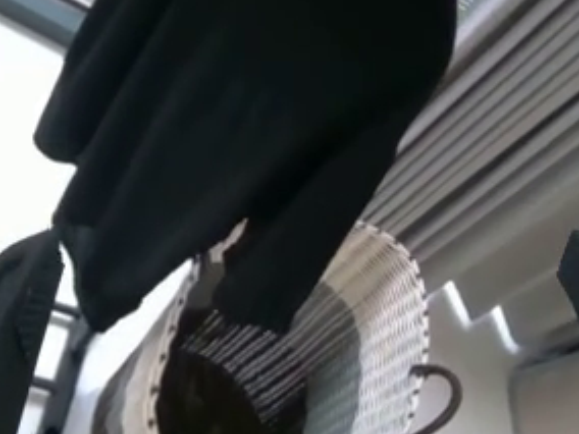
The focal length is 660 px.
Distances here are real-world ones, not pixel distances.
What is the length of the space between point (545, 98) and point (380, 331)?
23.14 inches

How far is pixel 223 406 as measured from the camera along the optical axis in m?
1.381

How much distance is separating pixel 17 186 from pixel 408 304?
89.2 cm

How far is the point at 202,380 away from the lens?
139.1cm

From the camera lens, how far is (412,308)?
113.8cm

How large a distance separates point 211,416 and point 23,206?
61.1 centimetres

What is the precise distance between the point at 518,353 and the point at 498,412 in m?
0.238

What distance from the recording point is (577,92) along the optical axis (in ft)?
4.426

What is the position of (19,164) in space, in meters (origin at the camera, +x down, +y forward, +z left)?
(-0.120, 1.486, 0.610)

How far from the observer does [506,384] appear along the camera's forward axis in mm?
1943

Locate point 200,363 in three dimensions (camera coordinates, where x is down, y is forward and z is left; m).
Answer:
(0.315, 1.406, 0.190)

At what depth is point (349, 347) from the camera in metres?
1.253

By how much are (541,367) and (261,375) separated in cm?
95.8

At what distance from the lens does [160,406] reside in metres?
1.307

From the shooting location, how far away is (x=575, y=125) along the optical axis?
140.4cm

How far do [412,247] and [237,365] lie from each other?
56.3 cm

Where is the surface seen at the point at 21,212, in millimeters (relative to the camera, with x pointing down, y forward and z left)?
(-9, 1425, 583)

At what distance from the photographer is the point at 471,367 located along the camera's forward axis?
6.232 feet
